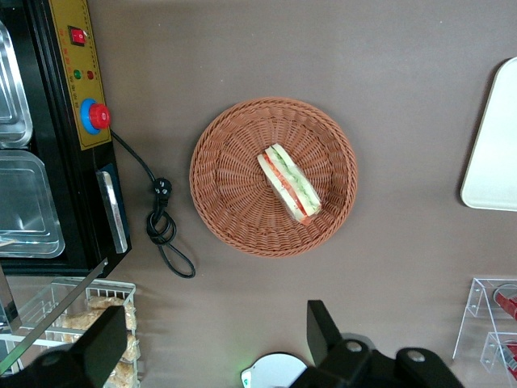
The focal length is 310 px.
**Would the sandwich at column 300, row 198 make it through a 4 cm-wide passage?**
no

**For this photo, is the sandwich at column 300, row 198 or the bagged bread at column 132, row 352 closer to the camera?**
sandwich

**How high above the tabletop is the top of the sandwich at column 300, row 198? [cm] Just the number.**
13.2

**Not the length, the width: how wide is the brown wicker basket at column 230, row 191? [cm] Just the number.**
29.0

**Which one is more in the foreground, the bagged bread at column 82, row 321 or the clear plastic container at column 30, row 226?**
clear plastic container

